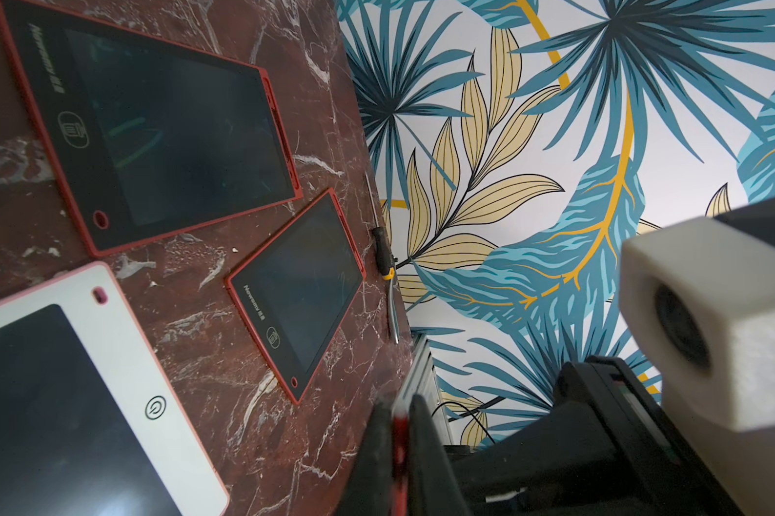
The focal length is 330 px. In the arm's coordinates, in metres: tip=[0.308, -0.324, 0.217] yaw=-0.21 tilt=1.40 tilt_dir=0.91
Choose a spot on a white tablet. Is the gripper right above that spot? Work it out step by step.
White tablet: pixel (63, 431)
Spot straight below the gripper: (399, 407)
Offset right in the picture ~ 0.018 m, ignoring height (the point only appears left of the landing spot because of the viewpoint)
Offset up in the picture ~ 0.003 m
Picture right, in the arm's axes = (cos(yaw), sin(yaw)) = (cos(-0.21), sin(-0.21)) = (0.978, -0.208)
Picture up, in the arm's axes = (-sin(yaw), cos(yaw)) = (0.208, 0.978)
Move = offset right * picture right + offset up * picture up = 0.018 * (0.978, -0.208) + 0.003 * (0.208, 0.978) = (0.018, -0.001) m
Target = tip + move = (0.308, -0.324) + (0.018, -0.001) = (0.326, -0.325) m
Length of the move = sqrt(0.018**2 + (-0.001)**2) = 0.018 m
Lined up (within 0.02 m)? 0.018 < 0.02, so yes
